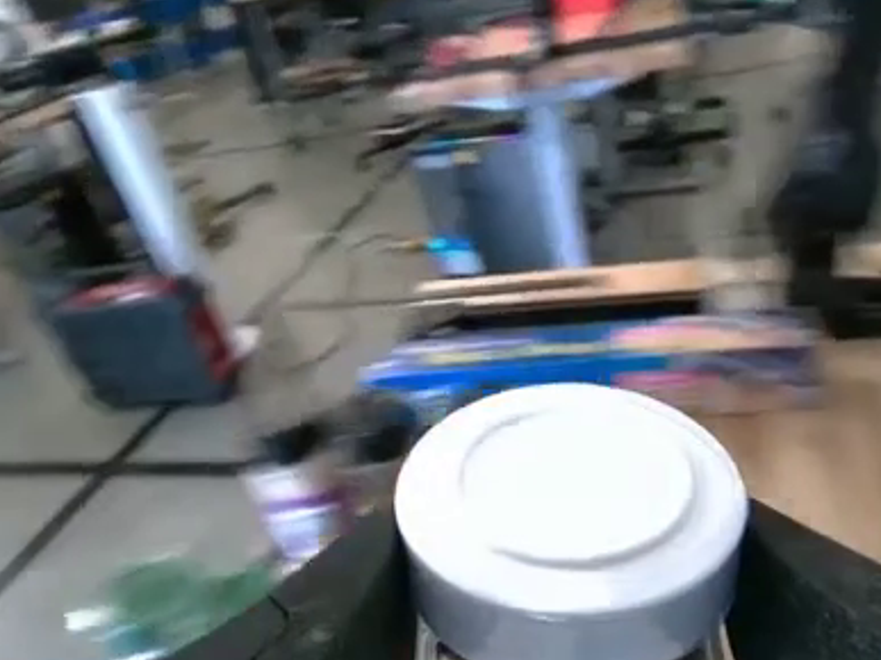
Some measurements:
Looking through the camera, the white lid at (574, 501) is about 93 mm away.
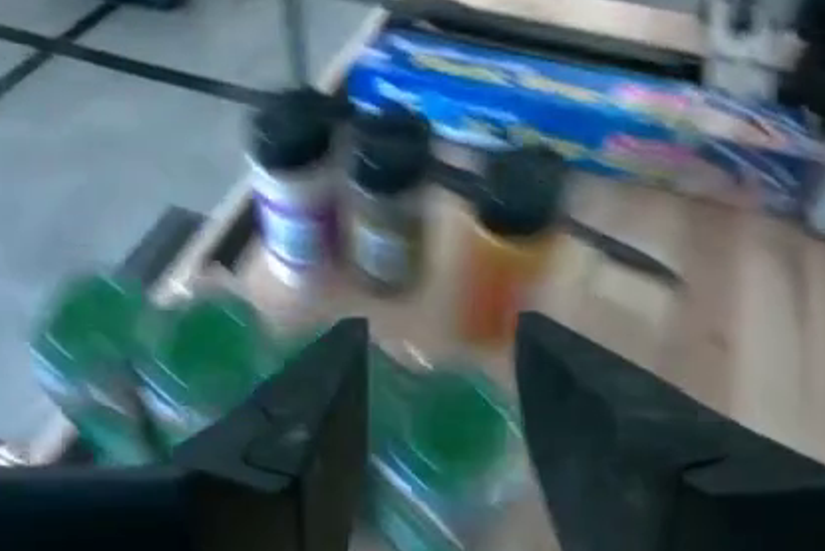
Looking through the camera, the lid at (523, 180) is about 276 mm away.
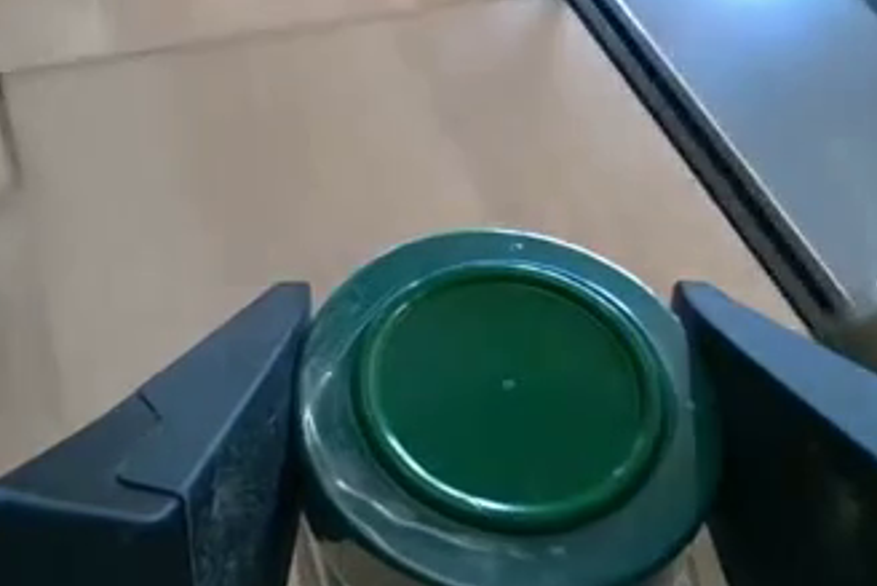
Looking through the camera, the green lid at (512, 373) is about 86 mm away.
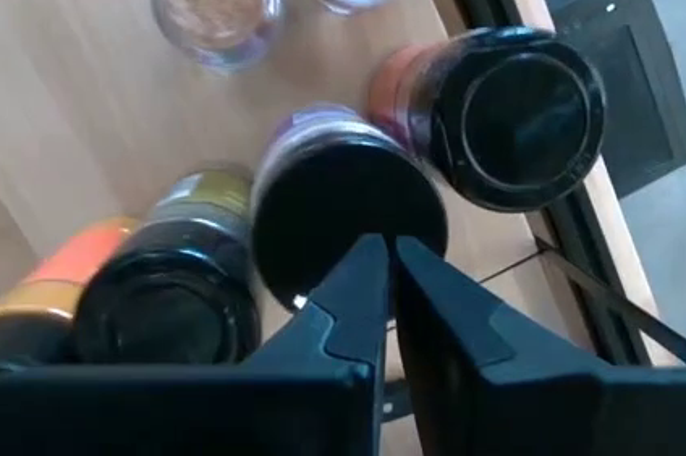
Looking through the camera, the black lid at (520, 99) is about 116 mm away.
